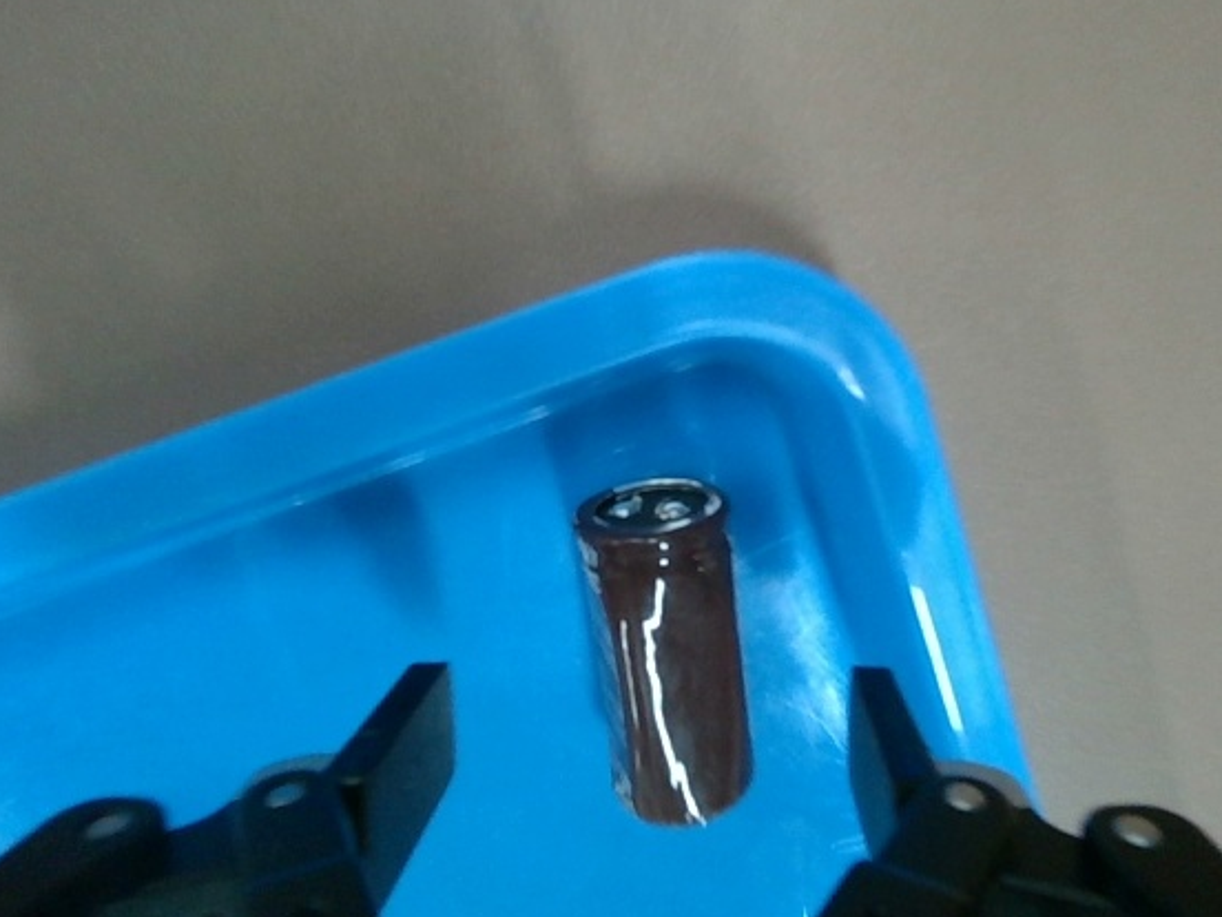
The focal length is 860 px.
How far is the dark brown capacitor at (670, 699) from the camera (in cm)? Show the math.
Physical span ≈ 6.8 cm
Edge pixels: (648, 481), (683, 825)
Apparent span = √((683 − 648)² + (825 − 481)²) = 346 px
Depth = focal length × physical span ÷ apparent span = 860 × 6.8 ÷ 346 = 16.9 cm
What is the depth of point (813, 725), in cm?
19.2
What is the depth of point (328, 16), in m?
0.150
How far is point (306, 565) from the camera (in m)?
0.171
